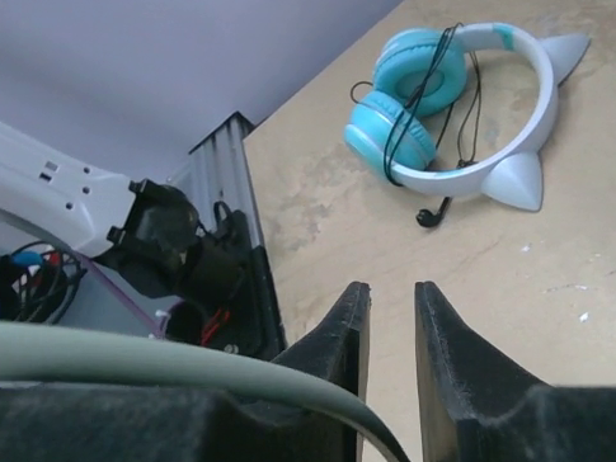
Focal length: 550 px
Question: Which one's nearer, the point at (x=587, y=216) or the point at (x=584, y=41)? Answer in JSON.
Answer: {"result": "point at (x=587, y=216)"}

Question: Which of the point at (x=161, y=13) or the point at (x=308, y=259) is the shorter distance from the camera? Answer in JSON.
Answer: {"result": "point at (x=308, y=259)"}

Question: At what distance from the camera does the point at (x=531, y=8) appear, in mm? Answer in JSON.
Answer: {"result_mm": 512}

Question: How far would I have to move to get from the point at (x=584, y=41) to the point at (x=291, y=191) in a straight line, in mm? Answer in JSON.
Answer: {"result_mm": 337}

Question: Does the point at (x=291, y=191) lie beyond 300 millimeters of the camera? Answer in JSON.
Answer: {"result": true}

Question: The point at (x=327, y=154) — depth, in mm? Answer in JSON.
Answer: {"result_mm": 618}

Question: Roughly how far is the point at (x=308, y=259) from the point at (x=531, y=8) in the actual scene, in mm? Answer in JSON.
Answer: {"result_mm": 331}

